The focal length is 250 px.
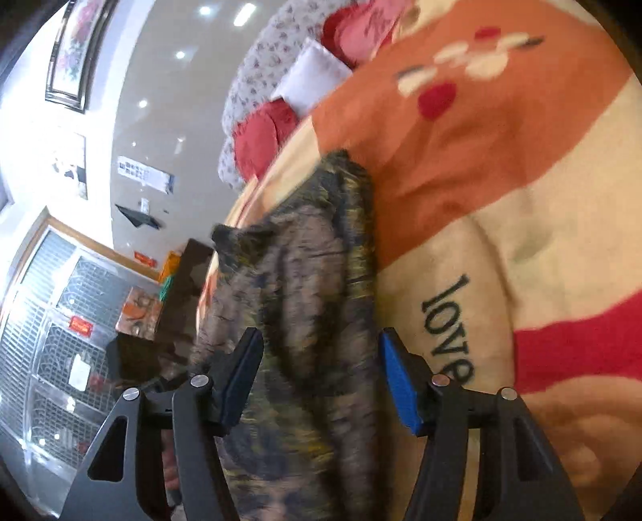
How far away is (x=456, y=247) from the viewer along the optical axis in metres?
0.139

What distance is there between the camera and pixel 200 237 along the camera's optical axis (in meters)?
1.929

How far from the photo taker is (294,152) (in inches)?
11.15

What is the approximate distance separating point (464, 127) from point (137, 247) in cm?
280.4

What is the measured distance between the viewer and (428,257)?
0.150 meters

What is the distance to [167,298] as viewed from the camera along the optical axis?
1.575m

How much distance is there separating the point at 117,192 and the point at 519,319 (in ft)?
7.965

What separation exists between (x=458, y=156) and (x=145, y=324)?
247.7 centimetres

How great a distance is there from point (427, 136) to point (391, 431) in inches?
7.54

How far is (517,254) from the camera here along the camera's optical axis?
0.352 ft

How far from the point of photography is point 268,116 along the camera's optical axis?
0.647 metres

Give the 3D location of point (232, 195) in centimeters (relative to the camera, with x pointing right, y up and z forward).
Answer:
(-59.7, 49.4, 156.1)

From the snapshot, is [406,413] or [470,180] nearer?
[406,413]

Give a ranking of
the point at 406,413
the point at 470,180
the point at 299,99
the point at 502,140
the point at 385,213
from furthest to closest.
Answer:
the point at 299,99, the point at 385,213, the point at 470,180, the point at 502,140, the point at 406,413

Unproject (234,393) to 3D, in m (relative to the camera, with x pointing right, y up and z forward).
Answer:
(-0.029, -0.042, 0.071)

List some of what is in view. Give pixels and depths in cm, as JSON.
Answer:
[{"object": "blanket", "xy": [501, 248], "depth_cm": 11.6}]

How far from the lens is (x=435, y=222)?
0.153 metres

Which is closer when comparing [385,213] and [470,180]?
[470,180]
